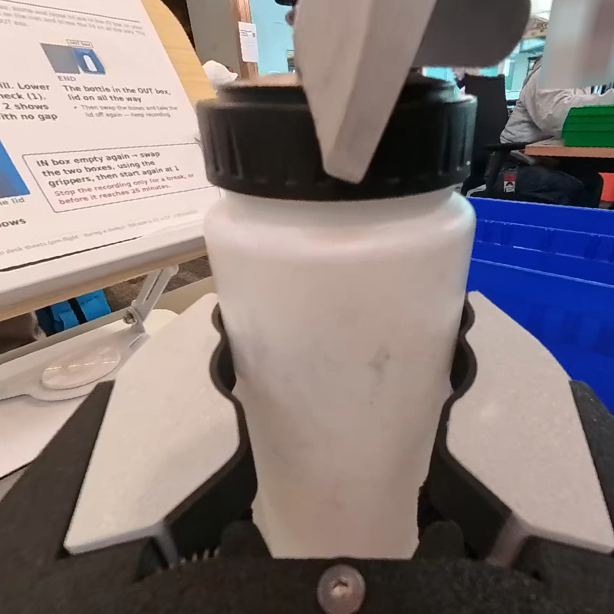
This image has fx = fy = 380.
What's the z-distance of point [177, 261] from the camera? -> Approximately 12.2 inches
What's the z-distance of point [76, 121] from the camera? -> Approximately 11.5 inches
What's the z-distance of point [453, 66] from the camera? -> Approximately 4.7 inches
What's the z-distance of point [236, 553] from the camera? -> Approximately 2.2 inches
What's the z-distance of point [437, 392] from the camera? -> Approximately 4.0 inches
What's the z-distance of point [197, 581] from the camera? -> Approximately 2.0 inches
